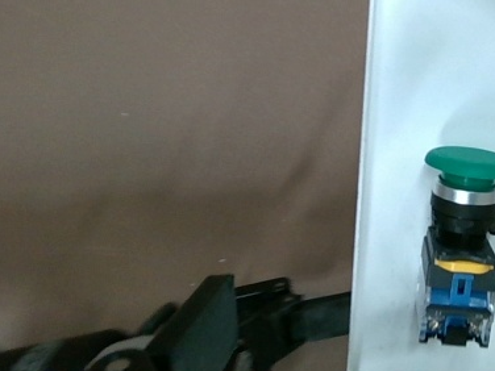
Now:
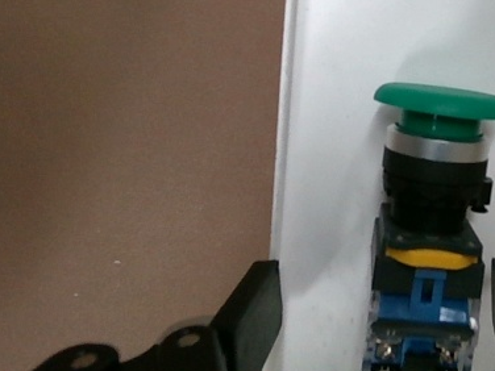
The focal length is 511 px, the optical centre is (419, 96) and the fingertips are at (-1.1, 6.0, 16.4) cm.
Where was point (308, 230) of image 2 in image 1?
[379, 242]
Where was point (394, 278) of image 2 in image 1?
[440, 279]
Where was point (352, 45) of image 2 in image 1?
[408, 117]
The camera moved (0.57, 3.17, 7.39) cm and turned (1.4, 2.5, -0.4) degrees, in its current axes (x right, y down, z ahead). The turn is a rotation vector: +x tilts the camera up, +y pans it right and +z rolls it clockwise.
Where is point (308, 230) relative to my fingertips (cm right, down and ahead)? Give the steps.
Match in image 1: (379, 242)
Lens distortion: small
Corrected for the turn = (379, 242) rotated by (-1.4, -2.5, 0.4) degrees = (355, 256)
Disparity in x = 355 − 308 = 47 px
Pixels from centre = 355 − 419 = -64 px
Depth = (focal length × move right − pixels from centre × move ahead) ÷ disparity = (511 × 0.57 − (-64) × 7.39) ÷ 47 = (291.27 − (-472.96)) ÷ 47 = 764.23 ÷ 47 = 16.3 cm
Right of the camera = (x − centre x) × depth ÷ focal length = (308 − 419) × 16.3 ÷ 511 = -3.5 cm
Down from the camera = (y − centre y) × depth ÷ focal length = (230 − 96) × 16.3 ÷ 511 = 4.3 cm
From the fingertips = (right, down, depth) − fingertips = (-3.5, 4.3, 16.3) − (-1.1, 6.0, 16.4) = (-2.4, -1.7, -0.1) cm
Would closing now pinch that exact spot? maybe
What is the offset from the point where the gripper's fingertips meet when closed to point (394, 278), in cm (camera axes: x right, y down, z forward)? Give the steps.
Match in image 1: (440, 279)
Lens distortion: small
Corrected for the turn = (440, 279) rotated by (-1.4, -2.5, 0.4) degrees = (416, 293)
Disparity in x = 416 − 394 = 22 px
Pixels from centre = 416 − 419 = -3 px
Depth = (focal length × move right − pixels from centre × move ahead) ÷ disparity = (511 × 0.57 − (-3) × 7.39) ÷ 22 = (291.27 − (-22.17)) ÷ 22 = 313.44 ÷ 22 = 14.2 cm
Right of the camera = (x − centre x) × depth ÷ focal length = (394 − 419) × 14.2 ÷ 511 = -0.7 cm
Down from the camera = (y − centre y) × depth ÷ focal length = (278 − 96) × 14.2 ÷ 511 = 5.1 cm
From the fingertips = (right, down, depth) − fingertips = (-0.7, 5.1, 14.2) − (-1.1, 6.0, 16.4) = (0.4, -0.9, -2.2) cm
Would closing now pinch that exact spot? maybe
